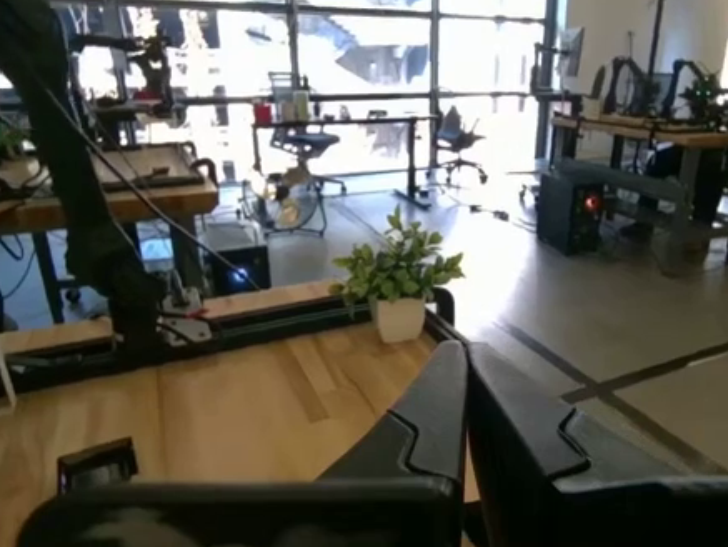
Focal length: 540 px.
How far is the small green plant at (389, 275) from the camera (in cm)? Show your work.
Actual size ≈ 14.1 cm
Edges: (361, 299), (439, 233)
Apparent size = √((439 − 361)² + (299 − 233)²) = 102 px
Depth = focal length × actual size / apparent size = 540 × 14.1 / 102 = 74.6 cm
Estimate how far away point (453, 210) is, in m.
4.777
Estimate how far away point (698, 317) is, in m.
2.822
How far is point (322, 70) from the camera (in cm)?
459.7
